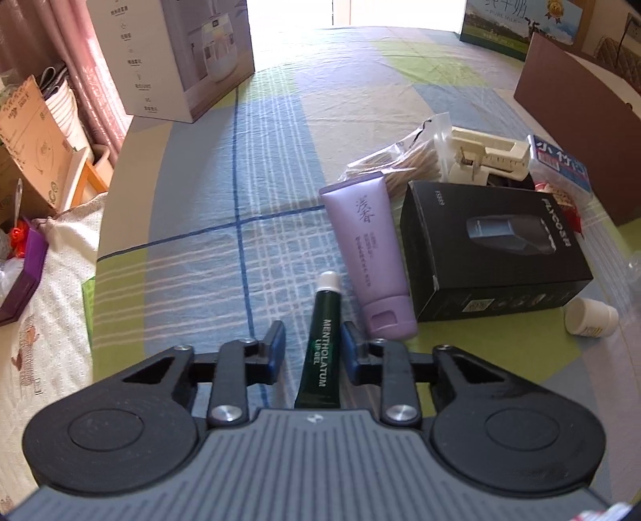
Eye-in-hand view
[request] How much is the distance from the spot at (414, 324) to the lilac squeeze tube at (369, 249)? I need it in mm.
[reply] 49
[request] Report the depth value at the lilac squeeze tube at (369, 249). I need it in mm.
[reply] 167
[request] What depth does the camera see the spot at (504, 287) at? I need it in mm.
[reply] 139
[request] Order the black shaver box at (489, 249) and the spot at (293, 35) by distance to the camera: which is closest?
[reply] black shaver box at (489, 249)
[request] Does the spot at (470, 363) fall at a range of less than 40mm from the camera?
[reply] no
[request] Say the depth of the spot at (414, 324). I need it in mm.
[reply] 146
